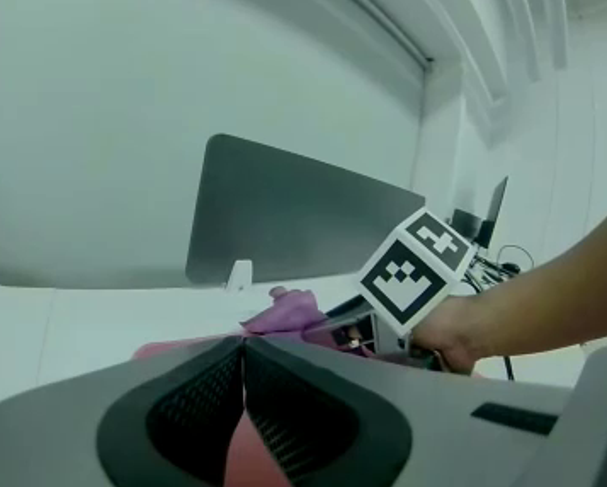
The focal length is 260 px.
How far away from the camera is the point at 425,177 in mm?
1292

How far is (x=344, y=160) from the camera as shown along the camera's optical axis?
937mm

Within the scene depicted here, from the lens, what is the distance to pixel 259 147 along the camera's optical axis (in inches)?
14.73

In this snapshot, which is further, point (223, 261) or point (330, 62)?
point (330, 62)

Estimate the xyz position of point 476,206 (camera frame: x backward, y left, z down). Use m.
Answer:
(-1.748, -1.248, -0.229)

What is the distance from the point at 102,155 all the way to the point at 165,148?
146 millimetres

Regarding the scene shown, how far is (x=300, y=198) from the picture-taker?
46.8 cm

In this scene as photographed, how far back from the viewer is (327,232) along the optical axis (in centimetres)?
55.3

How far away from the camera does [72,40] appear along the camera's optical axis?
28.6 centimetres

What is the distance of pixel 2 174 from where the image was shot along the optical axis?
27.8 centimetres

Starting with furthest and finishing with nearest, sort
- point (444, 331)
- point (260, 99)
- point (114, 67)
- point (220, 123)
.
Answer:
point (260, 99) > point (220, 123) > point (114, 67) > point (444, 331)

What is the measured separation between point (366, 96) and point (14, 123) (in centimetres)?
111.4

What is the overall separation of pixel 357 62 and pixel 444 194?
2.469ft

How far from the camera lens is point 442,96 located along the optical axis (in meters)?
1.191

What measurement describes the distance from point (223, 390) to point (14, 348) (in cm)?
24.6

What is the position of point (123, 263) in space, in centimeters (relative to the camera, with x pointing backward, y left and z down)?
(-51.6, 42.3, 5.7)

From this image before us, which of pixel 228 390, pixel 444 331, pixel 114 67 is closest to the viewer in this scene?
pixel 228 390

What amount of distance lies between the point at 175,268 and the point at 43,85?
53.5 centimetres

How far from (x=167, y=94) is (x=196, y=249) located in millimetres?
395

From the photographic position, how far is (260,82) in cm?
62.0

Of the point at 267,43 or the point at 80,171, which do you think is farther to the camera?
the point at 267,43

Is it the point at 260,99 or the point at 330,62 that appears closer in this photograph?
the point at 260,99

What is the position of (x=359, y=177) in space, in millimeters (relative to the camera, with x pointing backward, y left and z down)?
(-577, -129, -145)
